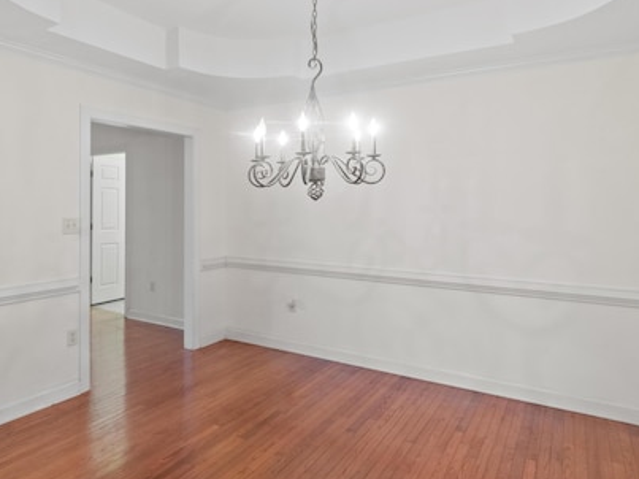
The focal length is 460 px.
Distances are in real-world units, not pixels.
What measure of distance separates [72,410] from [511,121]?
378 centimetres

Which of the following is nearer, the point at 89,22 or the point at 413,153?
the point at 89,22

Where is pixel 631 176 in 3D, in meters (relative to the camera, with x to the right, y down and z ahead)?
(2.05, -0.43, 3.05)

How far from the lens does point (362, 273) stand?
4.07 m

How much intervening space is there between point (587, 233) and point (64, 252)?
3.74 m

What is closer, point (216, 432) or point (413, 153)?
point (216, 432)

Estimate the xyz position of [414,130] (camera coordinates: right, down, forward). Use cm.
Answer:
(79, -91, 375)

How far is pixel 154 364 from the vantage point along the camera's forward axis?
413cm

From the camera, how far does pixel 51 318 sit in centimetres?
329

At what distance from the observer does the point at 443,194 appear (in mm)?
3667

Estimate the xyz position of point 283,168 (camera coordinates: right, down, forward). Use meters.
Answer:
(-0.21, -0.41, 2.57)

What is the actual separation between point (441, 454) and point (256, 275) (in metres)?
2.50

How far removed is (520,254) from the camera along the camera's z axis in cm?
343

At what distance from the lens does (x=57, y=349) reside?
3340 millimetres

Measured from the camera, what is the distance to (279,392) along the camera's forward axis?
356 centimetres

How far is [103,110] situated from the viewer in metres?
3.46

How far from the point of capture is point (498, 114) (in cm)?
343

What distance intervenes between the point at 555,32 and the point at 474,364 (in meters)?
2.43

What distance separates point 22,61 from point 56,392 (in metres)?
2.35

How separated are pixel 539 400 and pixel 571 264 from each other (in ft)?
3.31
